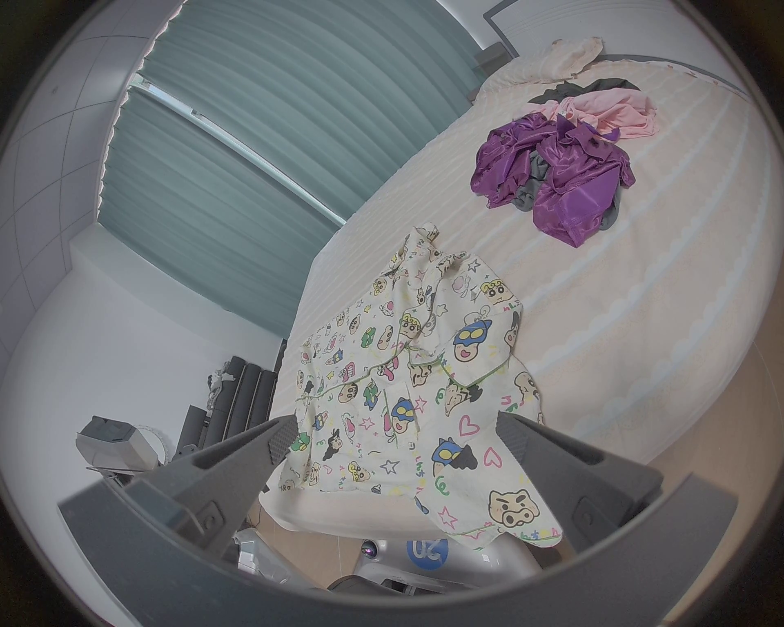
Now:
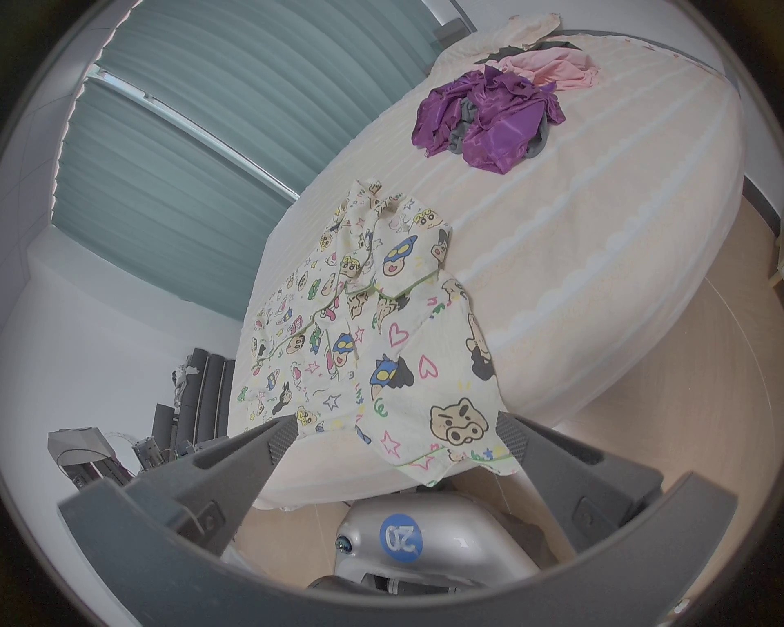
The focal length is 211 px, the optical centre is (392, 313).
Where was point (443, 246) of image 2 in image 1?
[514, 330]
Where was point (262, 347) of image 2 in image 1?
[310, 383]
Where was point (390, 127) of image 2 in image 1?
[441, 160]
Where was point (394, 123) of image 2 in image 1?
[445, 157]
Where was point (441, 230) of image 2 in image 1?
[514, 313]
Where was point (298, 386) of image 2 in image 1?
[350, 439]
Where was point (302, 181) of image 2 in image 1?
[348, 206]
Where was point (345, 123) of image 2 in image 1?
[391, 151]
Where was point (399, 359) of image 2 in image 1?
[466, 446]
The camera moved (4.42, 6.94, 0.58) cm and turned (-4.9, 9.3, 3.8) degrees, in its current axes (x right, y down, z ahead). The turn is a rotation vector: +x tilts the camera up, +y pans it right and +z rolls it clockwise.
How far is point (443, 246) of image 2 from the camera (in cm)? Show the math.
Match in image 1: (514, 330)
Lens distortion: too large to triangulate
Depth ≈ 23.7 cm
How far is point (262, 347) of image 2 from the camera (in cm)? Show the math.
Match in image 1: (310, 383)
Lens distortion: too large to triangulate
Depth ≈ 47.2 cm
